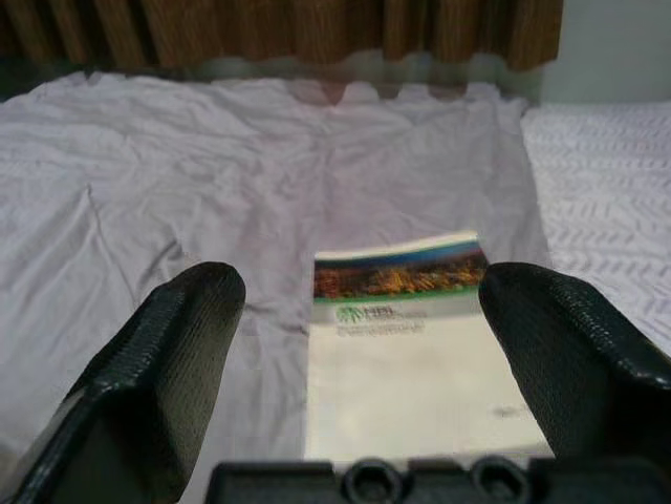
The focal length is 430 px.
Tell me if the booklet at pixel (413, 337) is beyond 18 centimetres from the camera. yes
Tell me if the spot at pixel (23, 431) is beyond 80 centimetres from the camera. no
Tell me if the spot at pixel (74, 250) is beyond 40 centimetres from the camera. yes
Tell me if the spot at pixel (234, 408) is beyond 20 centimetres from the camera. yes
Tell me if the spot at pixel (25, 280) is beyond 100 centimetres from the camera. no
Tell me if the spot at pixel (277, 364) is beyond 82 centimetres from the camera. no
